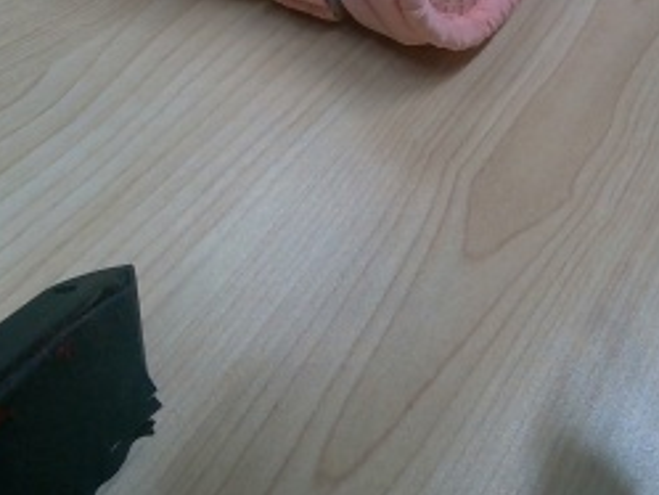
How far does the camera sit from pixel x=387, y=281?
Close to 5.0 in.
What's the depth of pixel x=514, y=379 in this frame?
I'd estimate 4.4 in.
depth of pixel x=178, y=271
I'd estimate 5.1 in.
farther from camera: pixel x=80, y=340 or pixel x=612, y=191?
Pixel x=612, y=191 is more distant.
